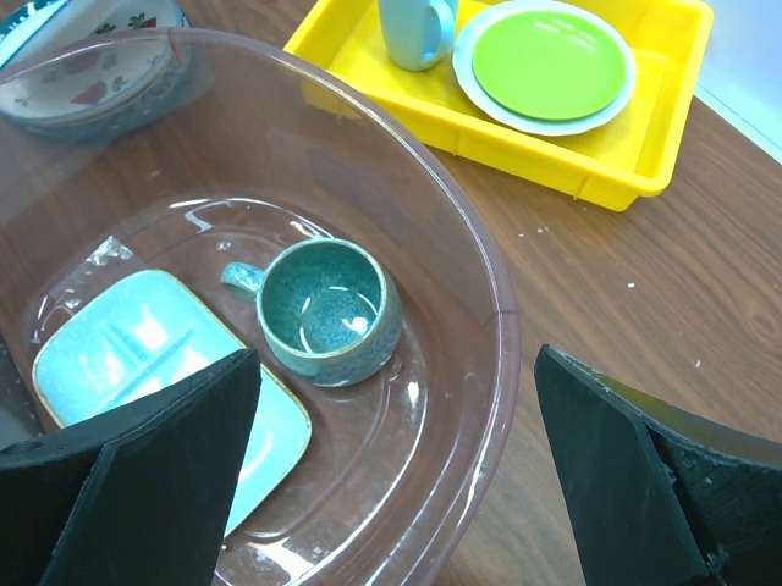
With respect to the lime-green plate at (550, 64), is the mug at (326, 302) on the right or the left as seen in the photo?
left
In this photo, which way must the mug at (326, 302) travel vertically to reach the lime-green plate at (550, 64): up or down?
up
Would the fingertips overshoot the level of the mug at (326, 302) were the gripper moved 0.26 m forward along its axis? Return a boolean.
true
